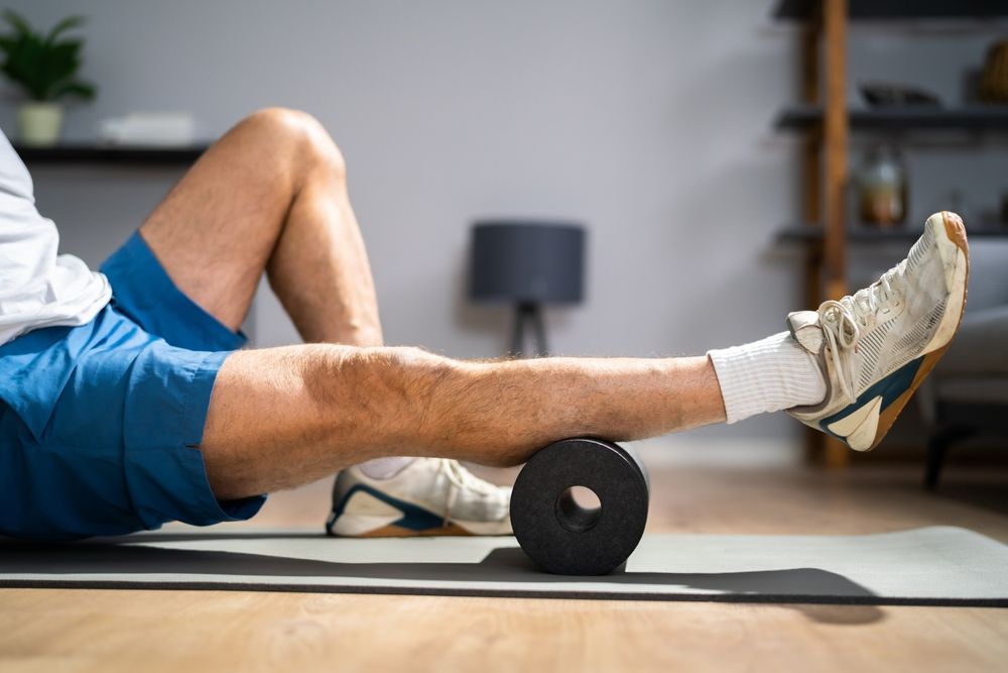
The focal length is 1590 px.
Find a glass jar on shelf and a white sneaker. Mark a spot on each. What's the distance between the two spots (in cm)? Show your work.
Glass jar on shelf: pixel (882, 188), depth ≈ 428.2 cm
White sneaker: pixel (886, 335), depth ≈ 170.4 cm
Gap across the image ≈ 72.8 cm
Depth gap = 428.2 − 170.4 = 257.8 cm
Total distance = √(gap across the image² + depth gap²) = √(72.8² + 257.8²) = 267.9 cm
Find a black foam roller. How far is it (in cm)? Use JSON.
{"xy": [573, 522], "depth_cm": 181.9}
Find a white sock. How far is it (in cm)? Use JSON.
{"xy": [767, 376], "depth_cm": 171.3}
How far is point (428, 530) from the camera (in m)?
2.163
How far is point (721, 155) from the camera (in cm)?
471.9
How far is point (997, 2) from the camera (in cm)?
451.5
